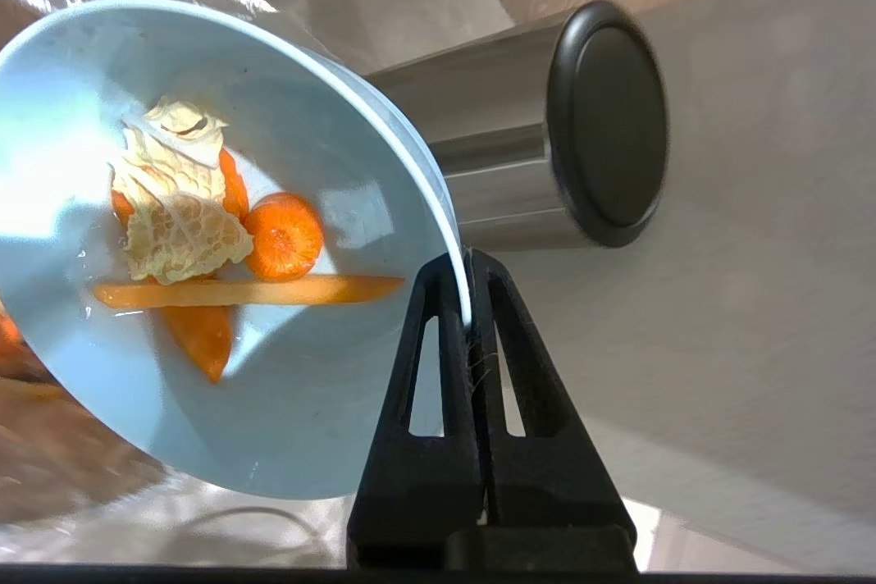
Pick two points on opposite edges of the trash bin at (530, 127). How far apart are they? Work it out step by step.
Actual size ≈ 19.1 cm
Edge pixels: (500, 33), (568, 245)
Apparent size = √((568 − 500)² + (245 − 33)²) = 223 px
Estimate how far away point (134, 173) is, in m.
0.148
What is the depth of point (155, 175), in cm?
14.8
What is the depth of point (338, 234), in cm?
16.1
